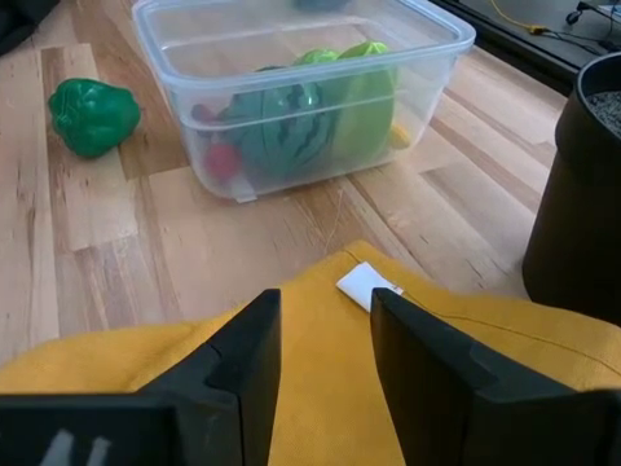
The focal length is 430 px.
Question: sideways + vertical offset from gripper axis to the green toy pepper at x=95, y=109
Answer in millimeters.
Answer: Shift 128 mm left and 37 mm up.

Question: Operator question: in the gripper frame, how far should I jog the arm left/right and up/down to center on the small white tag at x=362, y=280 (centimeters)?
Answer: Move 2.3 cm right and 3.2 cm down.

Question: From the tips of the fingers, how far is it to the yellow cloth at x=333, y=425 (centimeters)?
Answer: Around 7.4 cm, I'd say.

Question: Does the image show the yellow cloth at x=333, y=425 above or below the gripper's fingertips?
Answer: The yellow cloth at x=333, y=425 appears below the gripper's fingertips in the image.

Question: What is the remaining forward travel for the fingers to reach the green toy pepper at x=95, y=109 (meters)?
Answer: Still 0.170 m.

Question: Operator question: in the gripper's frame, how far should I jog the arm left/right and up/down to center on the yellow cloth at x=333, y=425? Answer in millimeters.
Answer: Shift 6 mm right and 68 mm down.

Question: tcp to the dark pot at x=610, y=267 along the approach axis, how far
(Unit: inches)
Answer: 1.9 in from the fingertips.

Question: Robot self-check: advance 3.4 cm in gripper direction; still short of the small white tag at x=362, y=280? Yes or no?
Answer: Yes.

